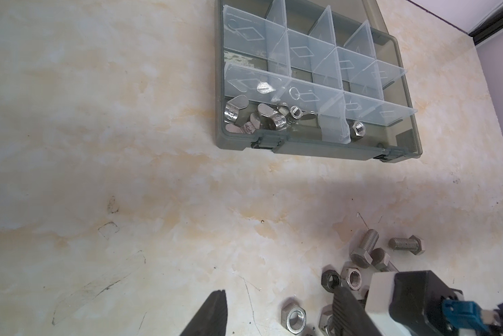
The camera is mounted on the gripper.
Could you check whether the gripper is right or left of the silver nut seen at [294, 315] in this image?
Left.
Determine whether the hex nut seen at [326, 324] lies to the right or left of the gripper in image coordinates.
Right.
